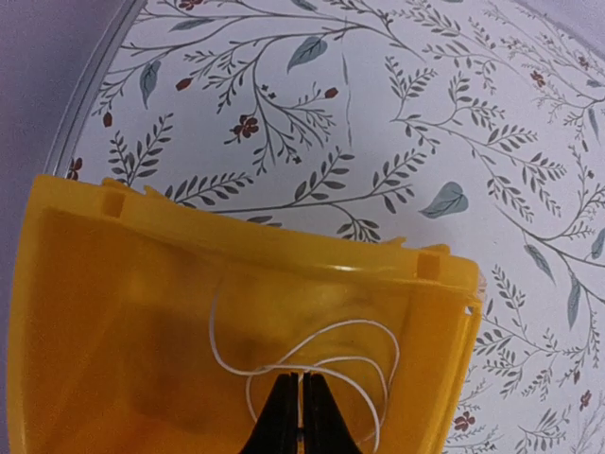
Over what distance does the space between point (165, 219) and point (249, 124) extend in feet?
0.323

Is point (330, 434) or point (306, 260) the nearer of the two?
point (330, 434)

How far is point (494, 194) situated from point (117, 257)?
8.07 inches

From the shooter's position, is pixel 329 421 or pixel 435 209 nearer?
pixel 329 421

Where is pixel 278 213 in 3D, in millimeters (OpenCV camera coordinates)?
(-11, -5, 160)

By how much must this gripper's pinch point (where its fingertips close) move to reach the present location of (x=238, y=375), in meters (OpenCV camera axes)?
(-0.031, 0.024, 0.053)

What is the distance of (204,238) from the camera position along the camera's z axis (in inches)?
3.25

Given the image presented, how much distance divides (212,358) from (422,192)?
0.140m

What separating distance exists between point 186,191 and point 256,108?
5.8cm

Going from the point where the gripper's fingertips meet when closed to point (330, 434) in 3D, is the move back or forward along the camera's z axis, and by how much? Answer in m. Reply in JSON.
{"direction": "back", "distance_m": 0.033}

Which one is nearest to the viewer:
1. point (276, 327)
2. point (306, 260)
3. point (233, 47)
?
point (306, 260)

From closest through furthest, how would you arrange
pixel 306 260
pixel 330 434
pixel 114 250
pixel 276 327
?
pixel 330 434 → pixel 306 260 → pixel 114 250 → pixel 276 327

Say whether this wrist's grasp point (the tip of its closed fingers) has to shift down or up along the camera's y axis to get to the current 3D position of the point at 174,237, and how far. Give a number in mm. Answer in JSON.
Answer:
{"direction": "up", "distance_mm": 48}

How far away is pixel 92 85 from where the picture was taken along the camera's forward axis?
18.0cm

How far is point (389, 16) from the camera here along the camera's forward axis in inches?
7.12

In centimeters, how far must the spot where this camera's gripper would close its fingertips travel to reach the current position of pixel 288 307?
5.9

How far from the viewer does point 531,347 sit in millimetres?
160

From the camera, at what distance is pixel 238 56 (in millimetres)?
170

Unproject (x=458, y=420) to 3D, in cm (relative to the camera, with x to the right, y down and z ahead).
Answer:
(9.5, 11.8, 15.1)

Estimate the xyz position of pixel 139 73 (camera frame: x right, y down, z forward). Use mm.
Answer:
(-98, -91, 165)

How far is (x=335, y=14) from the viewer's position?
7.01 inches

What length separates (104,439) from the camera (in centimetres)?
10.4

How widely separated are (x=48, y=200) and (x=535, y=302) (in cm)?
25.0

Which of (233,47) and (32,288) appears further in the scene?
(233,47)

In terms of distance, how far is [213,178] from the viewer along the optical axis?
16.0cm

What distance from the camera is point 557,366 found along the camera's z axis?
0.522 ft

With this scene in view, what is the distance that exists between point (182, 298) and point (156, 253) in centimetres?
2.6
